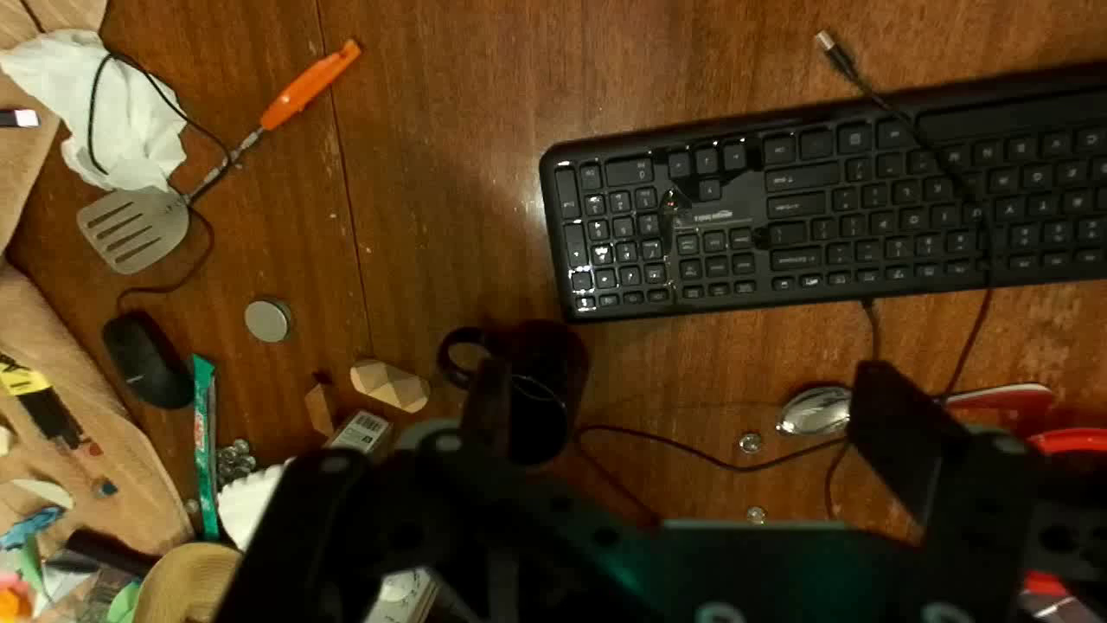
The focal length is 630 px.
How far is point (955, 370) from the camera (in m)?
0.48
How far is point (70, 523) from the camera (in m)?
0.76
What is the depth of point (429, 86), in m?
0.48
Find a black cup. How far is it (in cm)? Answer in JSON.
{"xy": [524, 386], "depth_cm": 46.7}
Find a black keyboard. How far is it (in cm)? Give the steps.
Pixel: (790, 206)
Endpoints: (822, 105), (838, 299)
Size in the image = √((838 − 822)² + (299 − 105)²) = 195 px
True size ≈ 13.5 cm
Depth = focal length × true size ÷ size in the image = 630 × 13.5 ÷ 195 = 43.6 cm
